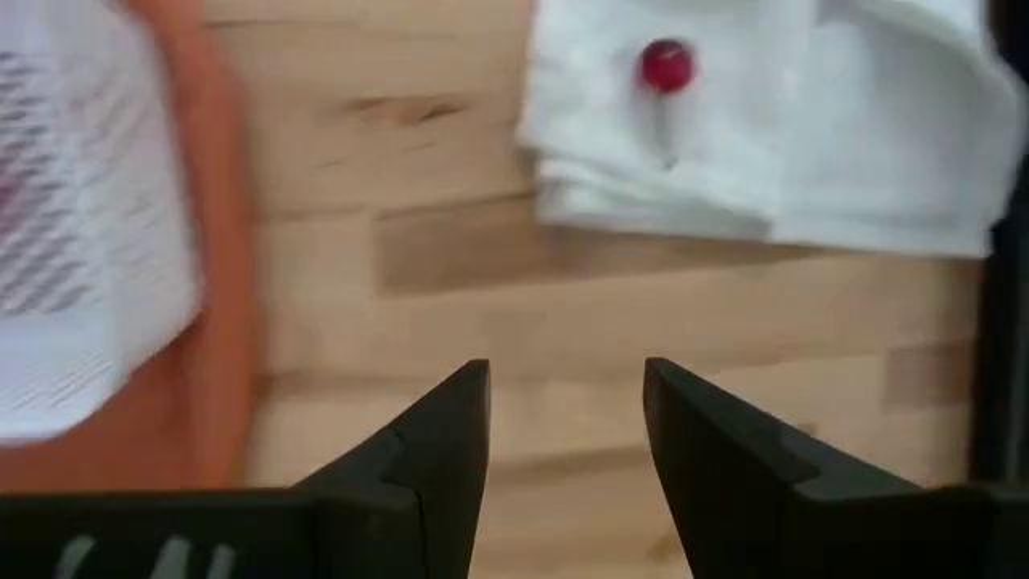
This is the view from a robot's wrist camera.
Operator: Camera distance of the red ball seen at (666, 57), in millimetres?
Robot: I'd estimate 215 mm.
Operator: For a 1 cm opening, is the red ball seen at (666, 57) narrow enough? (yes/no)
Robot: no
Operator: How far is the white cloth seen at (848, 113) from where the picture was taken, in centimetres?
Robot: 25.1 cm.
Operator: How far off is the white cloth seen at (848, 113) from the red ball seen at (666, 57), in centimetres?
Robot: I get 10.6 cm.
